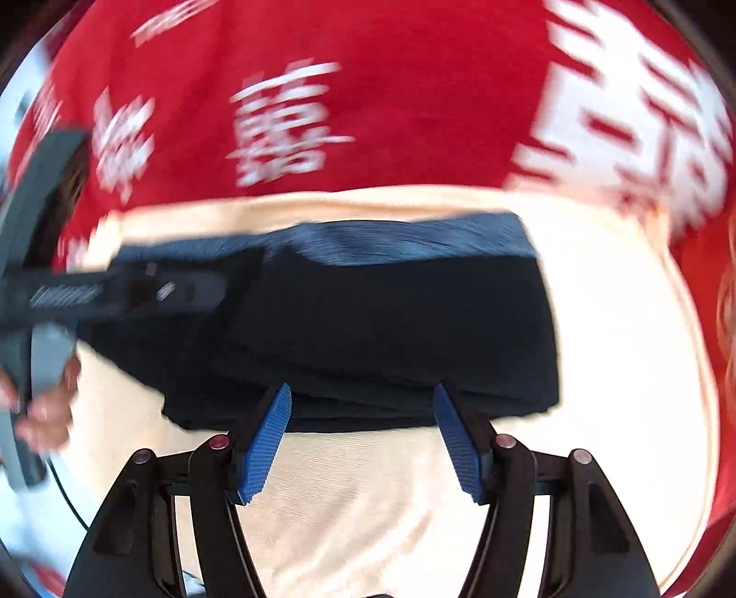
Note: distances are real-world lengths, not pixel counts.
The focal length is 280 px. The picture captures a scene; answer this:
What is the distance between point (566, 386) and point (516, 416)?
0.172 ft

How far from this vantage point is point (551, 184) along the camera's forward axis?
246 millimetres

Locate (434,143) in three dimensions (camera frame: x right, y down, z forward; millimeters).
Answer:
(71, -170, 240)

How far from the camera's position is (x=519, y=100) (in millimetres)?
175

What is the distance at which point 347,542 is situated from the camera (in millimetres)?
154

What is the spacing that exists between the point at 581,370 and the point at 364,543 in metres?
0.215

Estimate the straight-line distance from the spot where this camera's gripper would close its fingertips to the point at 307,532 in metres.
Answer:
0.138

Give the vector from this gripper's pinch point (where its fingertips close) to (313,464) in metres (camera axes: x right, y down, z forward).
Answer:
(-0.038, 0.076, 0.058)

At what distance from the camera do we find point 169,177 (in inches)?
13.10

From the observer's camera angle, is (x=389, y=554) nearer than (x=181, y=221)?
Yes

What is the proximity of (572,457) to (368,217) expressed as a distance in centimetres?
29.1

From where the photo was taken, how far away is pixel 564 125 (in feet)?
0.583

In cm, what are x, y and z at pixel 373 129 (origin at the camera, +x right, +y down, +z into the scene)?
(1.1, -18.3, 23.8)

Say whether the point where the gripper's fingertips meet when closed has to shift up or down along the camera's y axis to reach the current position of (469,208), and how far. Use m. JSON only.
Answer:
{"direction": "up", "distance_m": 0.151}

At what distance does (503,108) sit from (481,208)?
0.116 meters

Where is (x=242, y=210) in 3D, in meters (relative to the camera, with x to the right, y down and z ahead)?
(-0.164, -0.139, 0.342)

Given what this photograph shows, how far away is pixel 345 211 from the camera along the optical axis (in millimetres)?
309

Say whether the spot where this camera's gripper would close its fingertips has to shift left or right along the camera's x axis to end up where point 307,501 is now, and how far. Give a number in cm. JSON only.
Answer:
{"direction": "left", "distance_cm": 4.2}

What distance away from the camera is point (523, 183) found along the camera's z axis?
256 mm

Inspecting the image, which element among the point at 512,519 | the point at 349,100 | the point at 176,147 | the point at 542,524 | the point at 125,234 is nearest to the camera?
the point at 512,519

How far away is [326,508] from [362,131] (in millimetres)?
333

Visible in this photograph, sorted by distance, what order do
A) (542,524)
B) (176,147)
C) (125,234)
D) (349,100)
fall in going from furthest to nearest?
1. (125,234)
2. (176,147)
3. (349,100)
4. (542,524)

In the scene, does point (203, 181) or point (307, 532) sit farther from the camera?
point (203, 181)

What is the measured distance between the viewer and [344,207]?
30.9cm

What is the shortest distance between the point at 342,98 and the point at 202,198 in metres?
0.278

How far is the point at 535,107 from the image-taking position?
0.575ft

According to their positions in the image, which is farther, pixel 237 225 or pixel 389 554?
pixel 237 225
